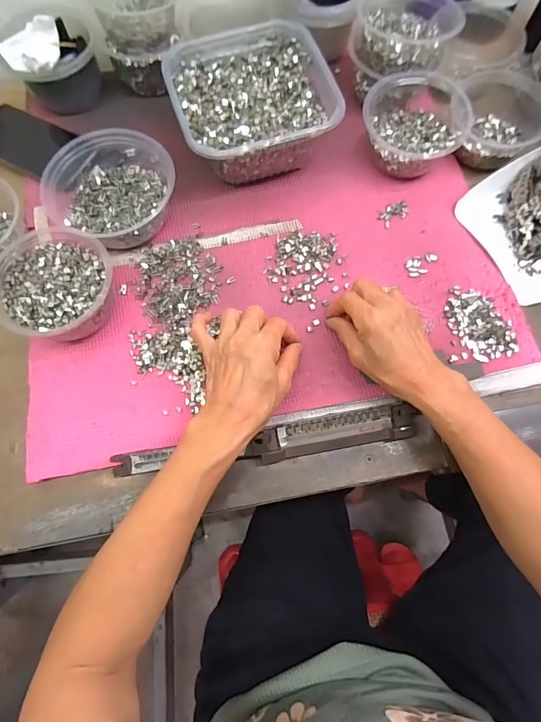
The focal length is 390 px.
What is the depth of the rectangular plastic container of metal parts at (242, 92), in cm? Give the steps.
Endpoints: (178, 123), (335, 79)
Real size ≈ 19.3 cm
Apparent size = √((335 − 178)² + (123 − 79)²) = 163 px
Distance = focal length × real size ÷ apparent size = 390 × 19.3 ÷ 163 = 46.2 cm
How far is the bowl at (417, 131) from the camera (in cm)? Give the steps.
Endpoints: (364, 123), (473, 123)
Real size ≈ 12.9 cm
Apparent size = 473 − 364 = 109 px
Distance = focal length × real size ÷ apparent size = 390 × 12.9 ÷ 109 = 46.2 cm
